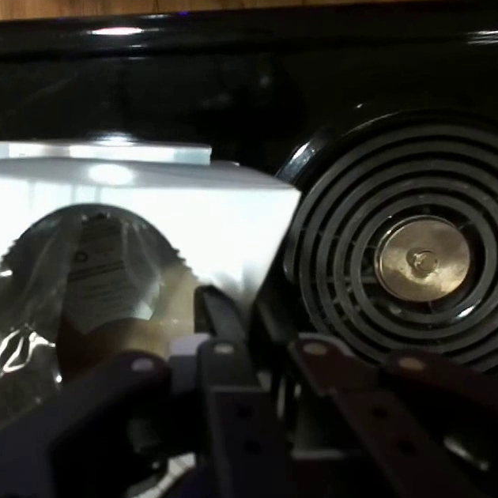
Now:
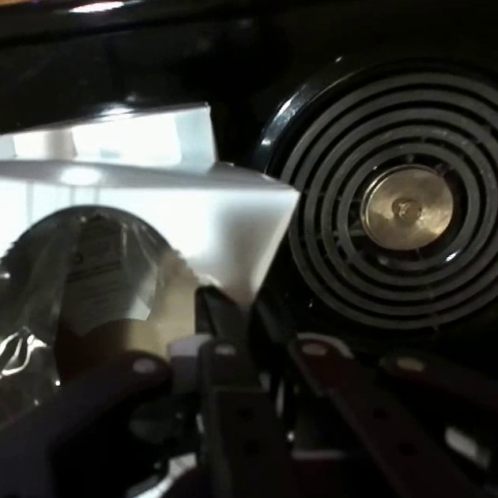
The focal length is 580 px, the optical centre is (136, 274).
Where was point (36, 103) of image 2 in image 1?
[55, 120]
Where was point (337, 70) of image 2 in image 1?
[358, 117]
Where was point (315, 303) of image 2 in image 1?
hidden
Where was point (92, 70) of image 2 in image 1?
[114, 92]
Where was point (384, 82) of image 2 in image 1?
[408, 130]
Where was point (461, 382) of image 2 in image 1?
on the gripper
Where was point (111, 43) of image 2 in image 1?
[136, 67]
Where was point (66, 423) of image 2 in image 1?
on the gripper
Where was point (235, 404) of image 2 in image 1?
on the gripper
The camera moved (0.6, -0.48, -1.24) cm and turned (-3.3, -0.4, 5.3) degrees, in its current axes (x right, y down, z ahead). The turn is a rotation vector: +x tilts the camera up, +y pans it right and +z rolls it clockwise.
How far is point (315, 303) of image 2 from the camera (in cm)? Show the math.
In image 1: hidden, so can't triangulate
Depth ≈ 45.3 cm
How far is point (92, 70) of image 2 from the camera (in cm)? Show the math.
In image 1: (114, 92)
Lens distortion: small
Without the rotation = (114, 92) rotated by (3.3, 0.4, -5.3) degrees = (99, 57)
Shift in y = 57 − 70 = -13 px
Pixels from centre = 57 − 274 = -217 px
Depth = (focal length × move down − pixels from centre × move ahead) ÷ shift = (580 × (-0.48) − (-217) × (-1.24)) ÷ (-13) = (-278.4 − 269.08) ÷ (-13) = -547.48 ÷ (-13) = 42.1 cm
